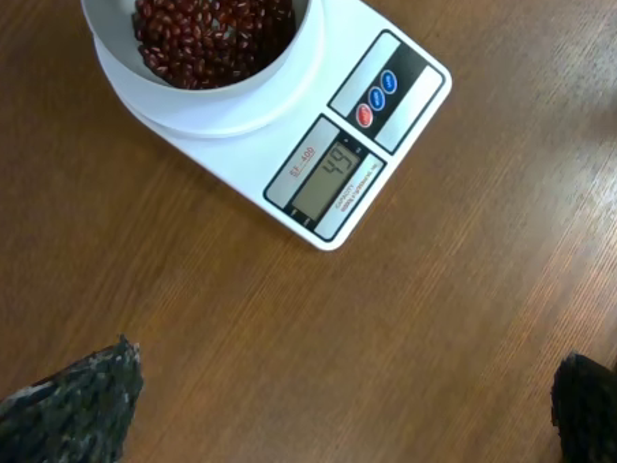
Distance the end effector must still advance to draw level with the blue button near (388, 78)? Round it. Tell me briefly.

Approx. 10 inches.

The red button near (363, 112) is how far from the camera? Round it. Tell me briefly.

Roughly 12 inches.

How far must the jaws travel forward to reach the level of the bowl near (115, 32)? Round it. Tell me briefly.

8 inches ahead.

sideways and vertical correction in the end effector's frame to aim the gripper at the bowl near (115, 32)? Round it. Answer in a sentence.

The alignment correction needed for the bowl near (115, 32) in the tool frame is 5 inches to the left and 2 inches up.

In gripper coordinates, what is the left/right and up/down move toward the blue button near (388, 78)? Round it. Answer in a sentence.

The in-plane displacement from the gripper axis to the blue button near (388, 78) amounts to 1 inch to the right and 1 inch up.

